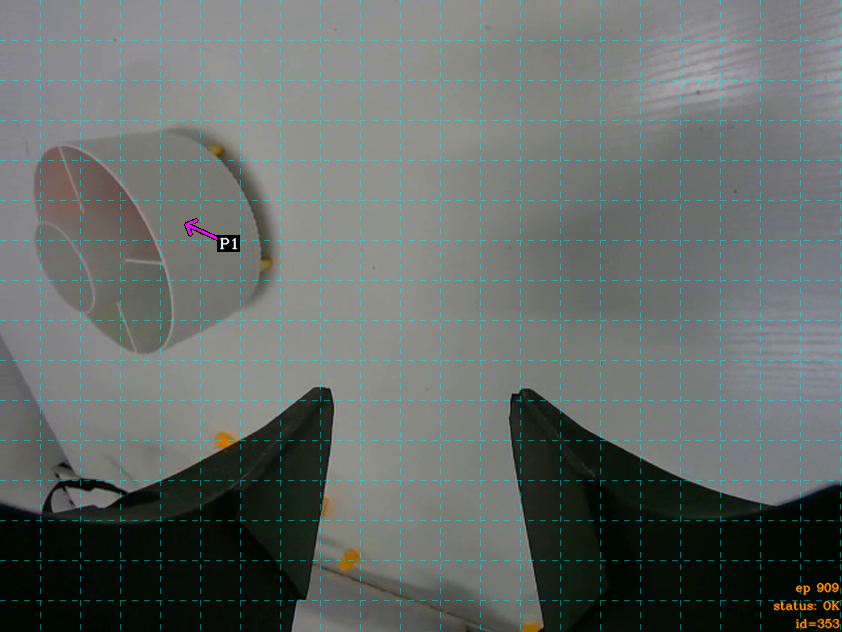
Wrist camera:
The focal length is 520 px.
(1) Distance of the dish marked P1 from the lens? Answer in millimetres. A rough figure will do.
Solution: 320
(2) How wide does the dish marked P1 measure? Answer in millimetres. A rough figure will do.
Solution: 142
